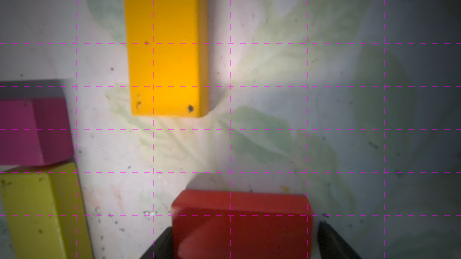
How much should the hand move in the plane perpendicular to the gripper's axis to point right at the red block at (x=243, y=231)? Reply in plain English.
It needs 0.3 cm to the left and 1.1 cm up.
